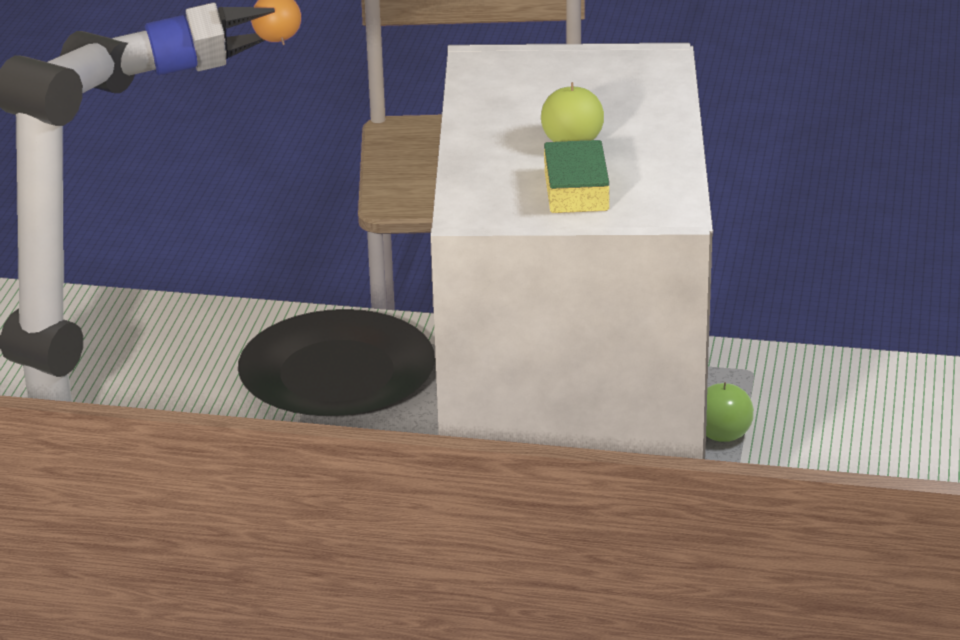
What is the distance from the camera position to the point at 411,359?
3.181 meters

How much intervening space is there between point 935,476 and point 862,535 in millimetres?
677

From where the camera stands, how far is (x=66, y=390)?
117.50 inches

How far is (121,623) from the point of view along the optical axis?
2544 millimetres

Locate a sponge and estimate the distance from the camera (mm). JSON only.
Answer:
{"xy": [576, 176], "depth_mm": 2643}

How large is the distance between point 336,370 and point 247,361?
0.385ft

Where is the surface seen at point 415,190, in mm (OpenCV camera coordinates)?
(-119, -238, 4456)

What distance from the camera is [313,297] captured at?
502.9cm

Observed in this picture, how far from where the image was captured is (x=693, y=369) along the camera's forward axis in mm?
2694

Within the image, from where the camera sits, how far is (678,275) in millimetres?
2630

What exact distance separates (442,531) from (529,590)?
4.21 inches

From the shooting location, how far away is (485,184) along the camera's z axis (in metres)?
2.709

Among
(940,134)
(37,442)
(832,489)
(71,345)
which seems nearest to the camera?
(832,489)

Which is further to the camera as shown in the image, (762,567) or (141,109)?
(141,109)

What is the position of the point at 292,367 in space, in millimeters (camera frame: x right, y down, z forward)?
(-246, 62, 3185)

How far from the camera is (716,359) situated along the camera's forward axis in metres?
3.187

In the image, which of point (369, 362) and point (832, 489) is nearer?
point (832, 489)

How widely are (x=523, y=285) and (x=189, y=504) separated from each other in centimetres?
45.4
